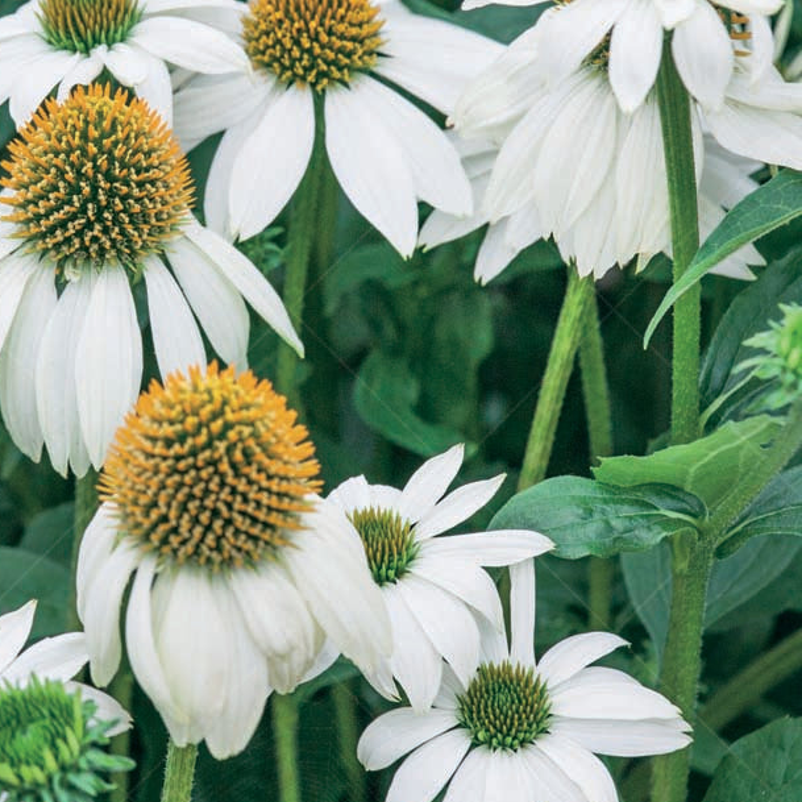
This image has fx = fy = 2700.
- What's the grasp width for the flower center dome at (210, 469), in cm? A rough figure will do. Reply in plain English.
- Probably around 3 cm.
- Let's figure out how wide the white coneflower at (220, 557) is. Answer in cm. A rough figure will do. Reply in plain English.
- Around 4 cm, I'd say.
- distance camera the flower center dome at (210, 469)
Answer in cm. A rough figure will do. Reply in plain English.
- The depth is 41 cm.
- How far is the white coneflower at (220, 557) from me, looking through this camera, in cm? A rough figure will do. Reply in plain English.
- It's roughly 41 cm from the lens.
